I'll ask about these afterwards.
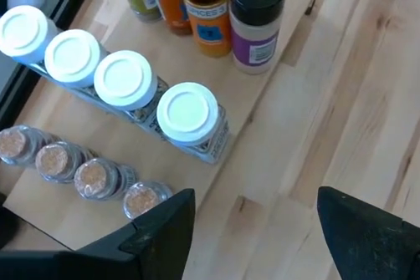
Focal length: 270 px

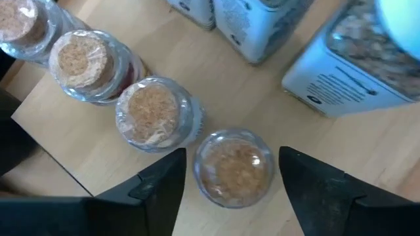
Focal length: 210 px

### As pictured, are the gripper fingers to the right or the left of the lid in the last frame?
Left

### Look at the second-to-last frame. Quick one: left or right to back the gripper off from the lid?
Right

